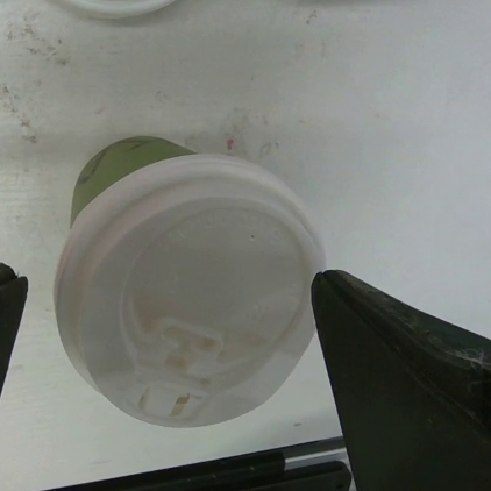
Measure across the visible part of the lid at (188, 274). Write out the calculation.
Physical size ≈ 8.5 cm
Endpoints: (167, 425), (206, 156)
Size in the image = √((206 - 167)² + (425 - 156)²) = 272 px
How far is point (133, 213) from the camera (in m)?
0.140
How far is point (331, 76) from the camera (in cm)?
26.5
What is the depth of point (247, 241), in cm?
14.5
